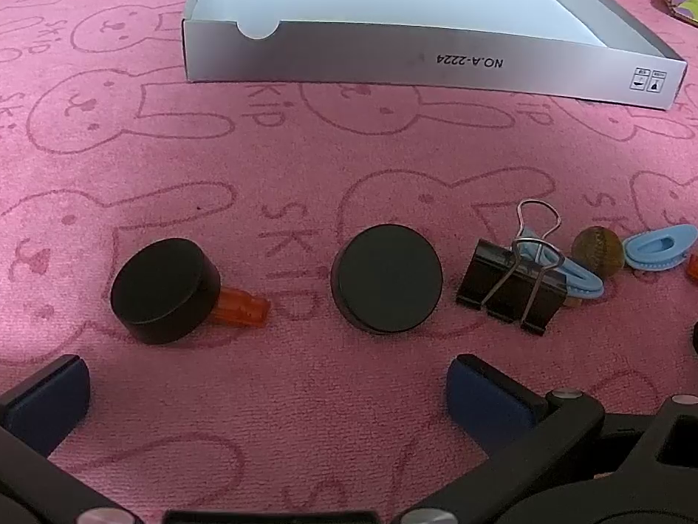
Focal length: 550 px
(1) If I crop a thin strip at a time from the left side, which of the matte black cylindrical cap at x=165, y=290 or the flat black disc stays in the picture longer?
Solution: the flat black disc
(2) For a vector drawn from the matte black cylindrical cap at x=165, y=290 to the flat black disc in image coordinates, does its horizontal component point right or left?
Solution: right
